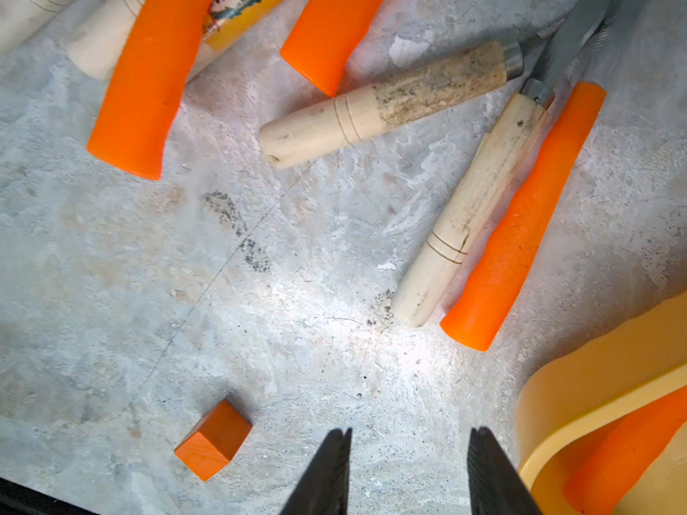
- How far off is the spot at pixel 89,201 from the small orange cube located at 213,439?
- 0.164m
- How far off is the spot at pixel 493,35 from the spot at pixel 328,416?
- 0.245m
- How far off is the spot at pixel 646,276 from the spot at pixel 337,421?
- 0.216m
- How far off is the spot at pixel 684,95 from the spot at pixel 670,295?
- 0.102m
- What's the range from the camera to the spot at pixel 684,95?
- The camera is 0.151m from the spot at pixel 684,95.
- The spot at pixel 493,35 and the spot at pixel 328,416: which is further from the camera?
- It's the spot at pixel 328,416.
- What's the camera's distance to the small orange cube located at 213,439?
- The small orange cube located at 213,439 sits about 0.258m away.
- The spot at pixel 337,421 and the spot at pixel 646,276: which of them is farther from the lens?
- Farther: the spot at pixel 337,421
